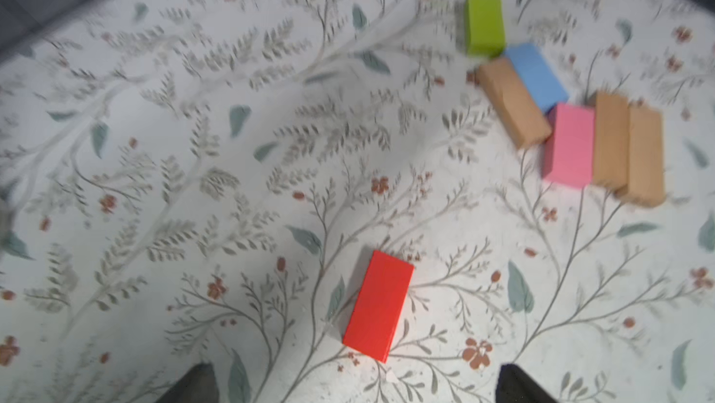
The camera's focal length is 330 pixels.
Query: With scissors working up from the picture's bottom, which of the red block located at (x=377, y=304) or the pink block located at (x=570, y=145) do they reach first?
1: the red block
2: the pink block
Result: 1
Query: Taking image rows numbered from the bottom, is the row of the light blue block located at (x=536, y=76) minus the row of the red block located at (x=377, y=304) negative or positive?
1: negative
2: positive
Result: 2
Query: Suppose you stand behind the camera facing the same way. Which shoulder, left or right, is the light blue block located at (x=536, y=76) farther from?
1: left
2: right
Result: 1
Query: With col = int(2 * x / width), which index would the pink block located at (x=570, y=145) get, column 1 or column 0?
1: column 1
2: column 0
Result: 1
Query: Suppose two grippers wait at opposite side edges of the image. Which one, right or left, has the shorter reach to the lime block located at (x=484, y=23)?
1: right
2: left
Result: 1
